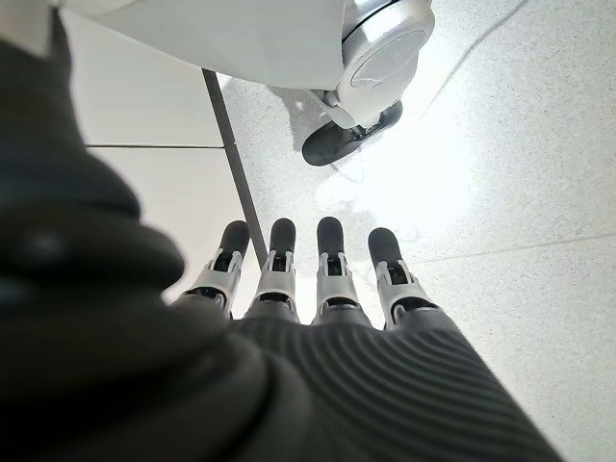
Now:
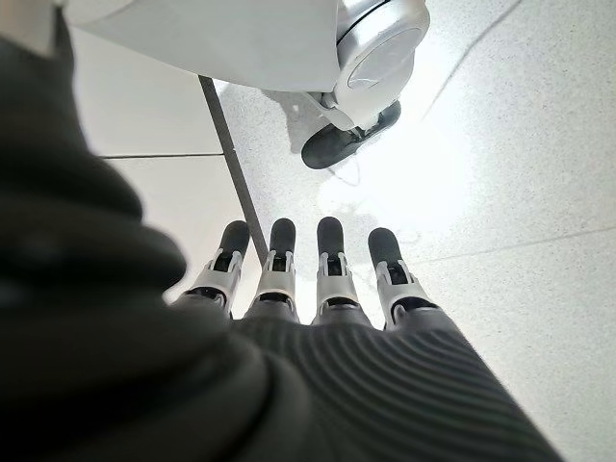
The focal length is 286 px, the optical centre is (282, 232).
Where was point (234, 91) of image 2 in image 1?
[237, 86]
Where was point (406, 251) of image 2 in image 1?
[404, 251]
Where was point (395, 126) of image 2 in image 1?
[396, 126]
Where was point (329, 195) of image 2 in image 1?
[328, 193]
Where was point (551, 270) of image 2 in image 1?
[545, 275]
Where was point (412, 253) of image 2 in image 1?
[408, 253]
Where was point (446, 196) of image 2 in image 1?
[443, 198]
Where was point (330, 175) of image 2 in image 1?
[331, 172]
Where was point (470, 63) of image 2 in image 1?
[473, 65]
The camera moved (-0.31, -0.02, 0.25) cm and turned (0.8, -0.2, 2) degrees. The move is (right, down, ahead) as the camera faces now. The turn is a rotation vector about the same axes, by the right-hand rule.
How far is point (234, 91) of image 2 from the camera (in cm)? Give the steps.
Match in image 1: (237, 86)
Lens distortion: small
With the camera's turn undone = (237, 86) rotated by (-0.8, 0.2, -2) degrees = (233, 93)
Parallax in y = 93 - 91 = 2 px, too small to triangulate
Depth ~ 52.3 cm
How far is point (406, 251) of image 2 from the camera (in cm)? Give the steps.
Match in image 1: (404, 251)
Lens distortion: small
With the camera's turn undone = (404, 251) rotated by (-0.8, 0.2, -2) degrees = (406, 251)
Parallax in x = 406 - 406 = 0 px, too small to triangulate
Depth ~ 53.2 cm
